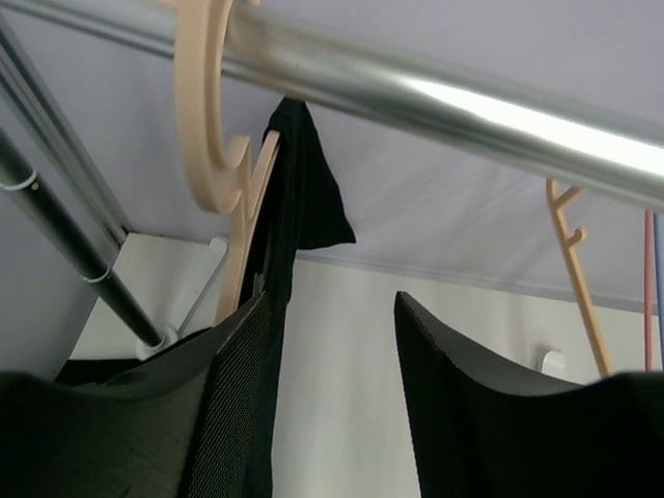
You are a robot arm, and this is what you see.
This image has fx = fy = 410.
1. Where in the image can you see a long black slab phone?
I don't see the long black slab phone anywhere in the frame.
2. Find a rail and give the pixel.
(x=467, y=104)
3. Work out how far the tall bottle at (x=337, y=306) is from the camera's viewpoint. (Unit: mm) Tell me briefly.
This photo doesn't show any tall bottle.
